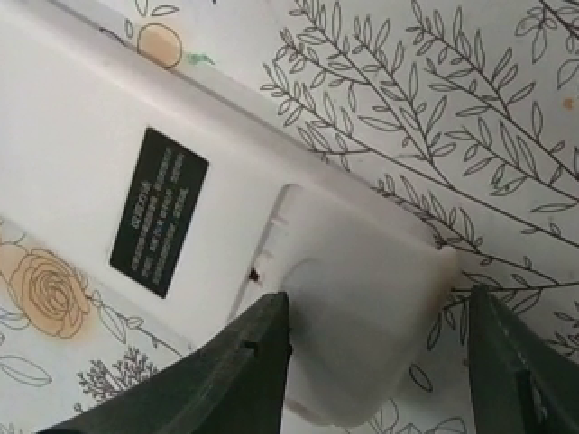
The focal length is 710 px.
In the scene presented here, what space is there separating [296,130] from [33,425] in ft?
0.442

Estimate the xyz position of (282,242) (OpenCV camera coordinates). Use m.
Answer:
(-0.001, 0.005, 0.150)

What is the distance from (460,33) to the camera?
0.458 feet

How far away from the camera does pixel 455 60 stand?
0.464ft

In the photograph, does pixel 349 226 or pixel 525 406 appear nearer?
pixel 525 406

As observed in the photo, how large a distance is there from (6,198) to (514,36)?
12.7 centimetres

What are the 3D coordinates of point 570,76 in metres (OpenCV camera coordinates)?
(0.054, -0.027, 0.131)

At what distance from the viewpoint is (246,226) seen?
153 millimetres

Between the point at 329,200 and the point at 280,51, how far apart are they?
0.039m

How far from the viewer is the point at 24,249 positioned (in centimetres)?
21.3

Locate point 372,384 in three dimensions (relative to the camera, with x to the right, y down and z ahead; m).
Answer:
(0.018, 0.036, 0.150)

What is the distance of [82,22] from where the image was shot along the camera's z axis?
0.587 feet

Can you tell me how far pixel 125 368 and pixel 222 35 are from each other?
98mm

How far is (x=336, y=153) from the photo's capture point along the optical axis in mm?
159

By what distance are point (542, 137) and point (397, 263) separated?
0.038m

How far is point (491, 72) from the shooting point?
0.454 ft

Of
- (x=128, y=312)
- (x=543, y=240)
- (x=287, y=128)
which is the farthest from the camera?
(x=128, y=312)

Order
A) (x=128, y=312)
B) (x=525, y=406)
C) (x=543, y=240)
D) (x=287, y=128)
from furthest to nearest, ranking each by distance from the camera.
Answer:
(x=128, y=312) → (x=287, y=128) → (x=543, y=240) → (x=525, y=406)

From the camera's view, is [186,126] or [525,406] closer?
[525,406]

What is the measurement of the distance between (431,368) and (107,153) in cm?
8.8

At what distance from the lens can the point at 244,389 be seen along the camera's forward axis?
10.3cm

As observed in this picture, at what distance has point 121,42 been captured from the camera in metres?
0.179
